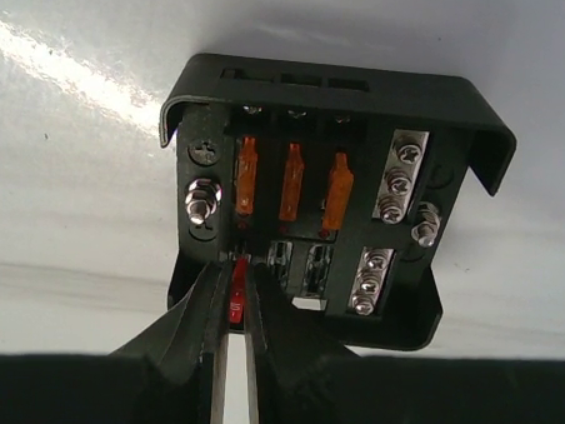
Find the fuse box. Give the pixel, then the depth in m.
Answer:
(343, 96), 0.128 m

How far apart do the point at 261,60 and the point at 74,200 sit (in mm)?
87

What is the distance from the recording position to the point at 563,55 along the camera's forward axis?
0.457ft

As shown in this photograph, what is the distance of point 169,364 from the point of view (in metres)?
0.071

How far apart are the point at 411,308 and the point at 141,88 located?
11.9 cm

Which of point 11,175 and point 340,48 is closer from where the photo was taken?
point 340,48

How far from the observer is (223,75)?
0.435 feet

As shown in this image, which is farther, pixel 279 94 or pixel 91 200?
pixel 91 200

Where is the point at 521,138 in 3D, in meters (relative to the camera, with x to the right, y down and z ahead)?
(0.073, -0.023, 0.155)

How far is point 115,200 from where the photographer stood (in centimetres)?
17.3

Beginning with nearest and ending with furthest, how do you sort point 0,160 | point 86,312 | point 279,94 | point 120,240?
point 279,94, point 0,160, point 120,240, point 86,312

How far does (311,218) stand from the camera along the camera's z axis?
0.153 m

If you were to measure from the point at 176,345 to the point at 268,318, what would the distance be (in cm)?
2.2

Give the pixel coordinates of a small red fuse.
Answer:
(236, 284)

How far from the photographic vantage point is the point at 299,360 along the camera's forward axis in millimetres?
75

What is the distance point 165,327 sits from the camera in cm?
9.0

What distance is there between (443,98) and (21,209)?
150 millimetres

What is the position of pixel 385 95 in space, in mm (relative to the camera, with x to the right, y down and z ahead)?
(27, -30, 130)

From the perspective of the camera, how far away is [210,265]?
0.135 metres
